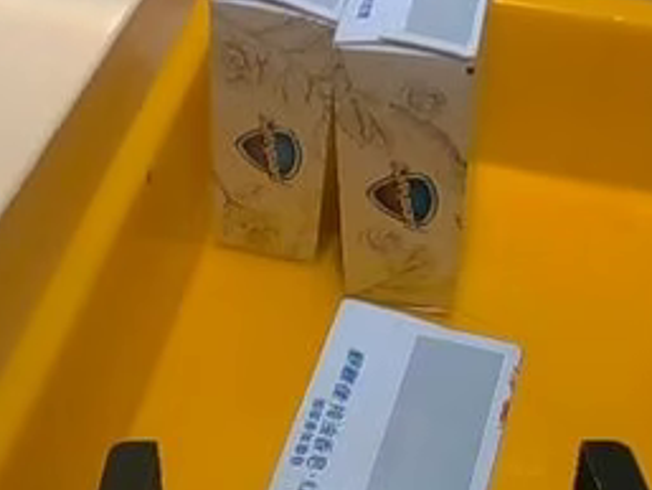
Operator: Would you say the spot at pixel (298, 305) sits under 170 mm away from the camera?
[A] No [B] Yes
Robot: A
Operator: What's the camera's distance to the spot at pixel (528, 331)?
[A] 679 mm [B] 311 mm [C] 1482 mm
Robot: B
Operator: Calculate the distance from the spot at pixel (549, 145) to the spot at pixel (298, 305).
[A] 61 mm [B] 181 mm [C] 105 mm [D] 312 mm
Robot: C
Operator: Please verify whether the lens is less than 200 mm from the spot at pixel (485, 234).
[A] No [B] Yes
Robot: A
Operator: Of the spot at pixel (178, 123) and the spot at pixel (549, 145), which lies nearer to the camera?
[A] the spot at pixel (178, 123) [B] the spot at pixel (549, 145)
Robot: A
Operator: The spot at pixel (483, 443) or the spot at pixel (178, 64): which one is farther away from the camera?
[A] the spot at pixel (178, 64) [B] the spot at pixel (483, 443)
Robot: A
